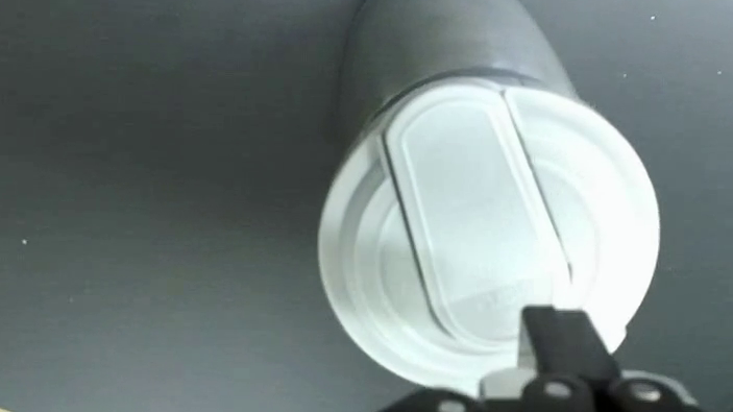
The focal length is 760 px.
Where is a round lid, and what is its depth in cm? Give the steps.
Location: (488, 219)
Endpoints: (324, 208), (654, 269)
Apparent size = sqrt((654 - 324)^2 + (269 - 208)^2) = 336 px
Physical size ≈ 8.9 cm
Depth = focal length * physical size / apparent size = 760 * 8.9 / 336 = 20.1 cm
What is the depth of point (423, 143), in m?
0.19
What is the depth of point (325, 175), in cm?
43.5
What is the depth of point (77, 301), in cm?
46.7
